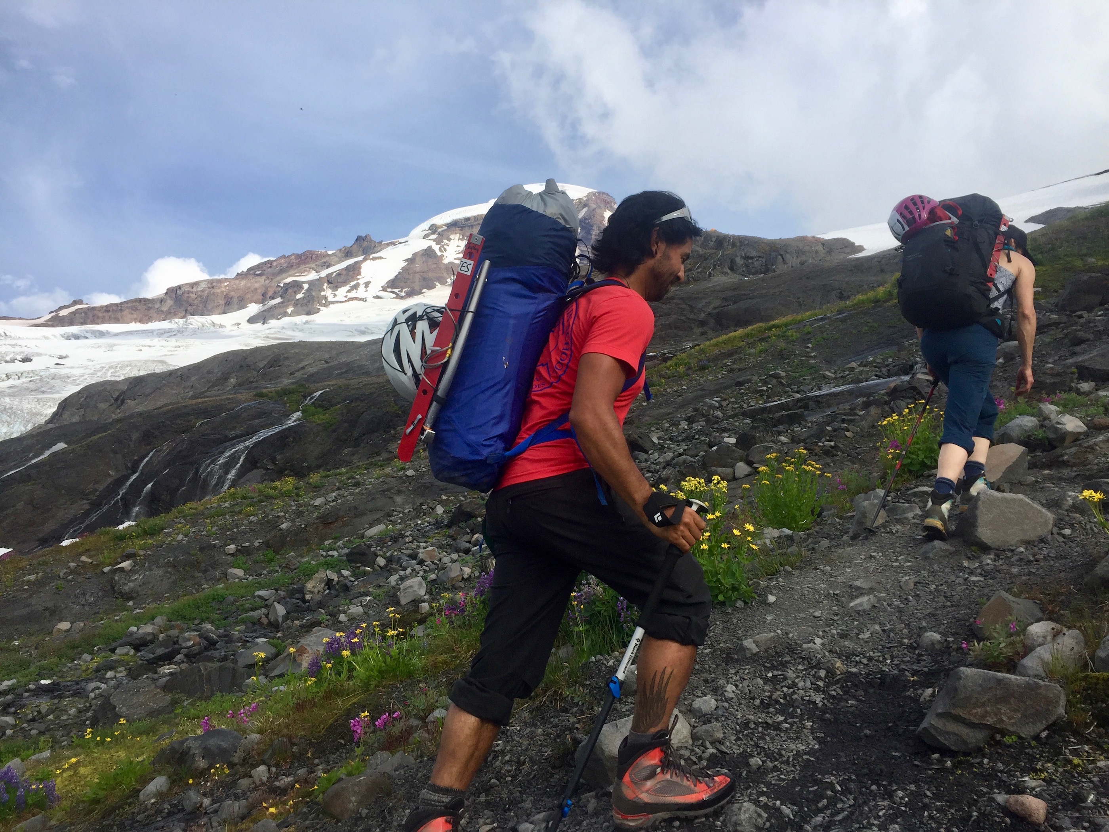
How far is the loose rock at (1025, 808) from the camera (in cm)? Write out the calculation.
Endpoints: (1005, 800), (1045, 816)
Actual span ≈ 13.7 cm
Span in pixels = √((1045 − 1005)² + (816 − 800)²) = 43 px
Focal length ≈ 670 px
Depth = focal length × actual span / span in pixels = 670 × 13.7 / 43 = 213.5 cm
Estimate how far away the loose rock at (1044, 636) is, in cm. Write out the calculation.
Endpoints: (1024, 647), (1065, 628)
Actual span ≈ 19.4 cm
Span in pixels = √((1065 − 1024)² + (647 − 628)²) = 45 px
Depth = focal length × actual span / span in pixels = 670 × 19.4 / 45 = 288.8 cm
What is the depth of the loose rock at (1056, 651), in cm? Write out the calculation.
Endpoints: (1017, 674), (1083, 637)
Actual span ≈ 30.6 cm
Span in pixels = √((1083 − 1017)² + (674 − 637)²) = 76 px
Depth = focal length × actual span / span in pixels = 670 × 30.6 / 76 = 269.8 cm
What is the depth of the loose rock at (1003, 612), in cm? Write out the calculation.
Endpoints: (972, 627), (1041, 610)
Actual span ≈ 34.0 cm
Span in pixels = √((1041 − 972)² + (627 − 610)²) = 71 px
Depth = focal length × actual span / span in pixels = 670 × 34.0 / 71 = 320.8 cm
